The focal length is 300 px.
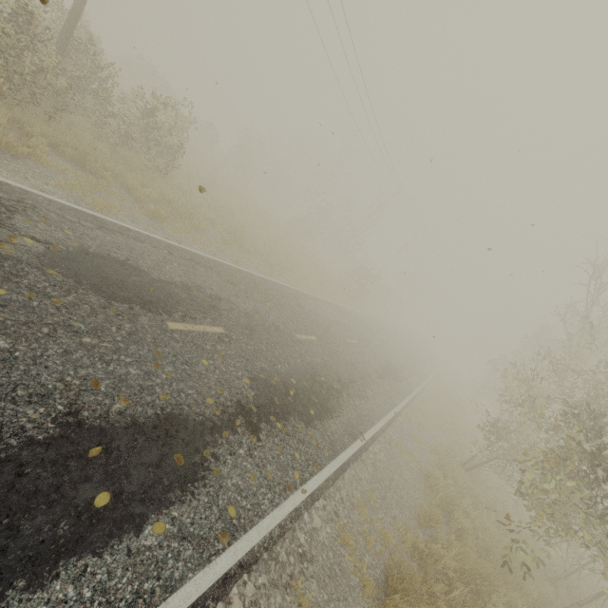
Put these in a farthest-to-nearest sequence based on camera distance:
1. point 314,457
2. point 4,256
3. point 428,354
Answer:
point 428,354
point 314,457
point 4,256

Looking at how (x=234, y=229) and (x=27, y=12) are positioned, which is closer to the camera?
(x=27, y=12)

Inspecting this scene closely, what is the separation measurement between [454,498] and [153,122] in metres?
16.8

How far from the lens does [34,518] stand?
2559mm

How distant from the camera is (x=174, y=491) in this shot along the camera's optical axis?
11.7ft

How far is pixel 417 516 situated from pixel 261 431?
5.13m

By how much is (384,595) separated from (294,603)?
6.77ft

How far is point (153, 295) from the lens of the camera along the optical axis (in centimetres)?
602

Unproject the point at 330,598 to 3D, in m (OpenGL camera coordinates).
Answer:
(0.36, -4.07, -4.21)

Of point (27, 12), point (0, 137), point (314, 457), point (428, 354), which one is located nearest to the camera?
point (314, 457)

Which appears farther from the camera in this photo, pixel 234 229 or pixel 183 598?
pixel 234 229

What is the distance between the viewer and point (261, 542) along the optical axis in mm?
3951

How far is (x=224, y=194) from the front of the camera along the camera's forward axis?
20875 millimetres

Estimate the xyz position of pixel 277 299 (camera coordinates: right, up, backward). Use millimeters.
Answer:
(-1001, 164, -11648)

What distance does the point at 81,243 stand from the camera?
18.7 feet

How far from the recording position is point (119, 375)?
4.11m

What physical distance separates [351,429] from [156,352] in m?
5.42

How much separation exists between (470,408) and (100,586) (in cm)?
3151

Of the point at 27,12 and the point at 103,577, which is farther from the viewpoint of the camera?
the point at 27,12

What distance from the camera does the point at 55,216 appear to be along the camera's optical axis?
582cm

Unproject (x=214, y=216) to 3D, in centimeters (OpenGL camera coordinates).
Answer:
(-415, 406, -1406)

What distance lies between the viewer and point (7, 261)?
4.19 metres
